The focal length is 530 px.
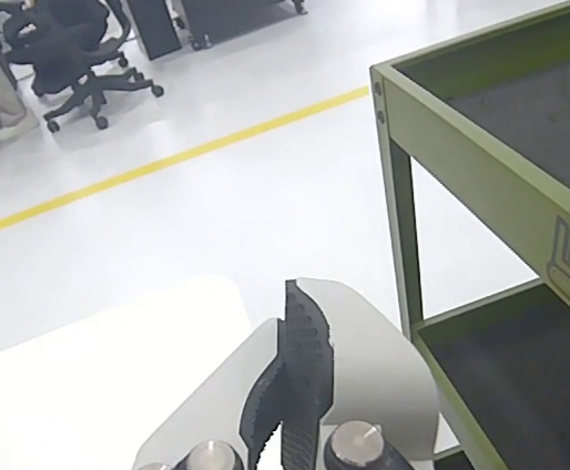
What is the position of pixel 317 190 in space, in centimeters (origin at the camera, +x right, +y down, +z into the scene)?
(8.4, -13.1, 177.4)

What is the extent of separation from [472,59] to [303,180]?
1370 mm

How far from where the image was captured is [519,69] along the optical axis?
487mm

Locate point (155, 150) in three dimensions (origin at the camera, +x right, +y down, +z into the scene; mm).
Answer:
(-551, -327, 2248)

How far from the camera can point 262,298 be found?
141.6 centimetres

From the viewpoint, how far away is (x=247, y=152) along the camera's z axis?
2.071 metres

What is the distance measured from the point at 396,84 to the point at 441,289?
3.184 ft

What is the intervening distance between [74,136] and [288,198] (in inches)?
51.25

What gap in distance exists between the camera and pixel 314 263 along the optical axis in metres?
1.487

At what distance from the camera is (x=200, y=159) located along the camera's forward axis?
82.94 inches

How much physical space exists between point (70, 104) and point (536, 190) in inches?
111.25

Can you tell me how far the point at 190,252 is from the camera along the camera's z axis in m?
1.642

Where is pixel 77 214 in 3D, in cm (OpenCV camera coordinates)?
(-77.8, -6.2, 196.8)

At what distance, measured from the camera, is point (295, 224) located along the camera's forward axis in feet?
5.430

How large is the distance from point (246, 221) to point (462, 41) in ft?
4.206

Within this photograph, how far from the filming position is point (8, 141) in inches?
106.87

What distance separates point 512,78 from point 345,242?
1063mm

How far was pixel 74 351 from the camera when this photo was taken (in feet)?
1.639
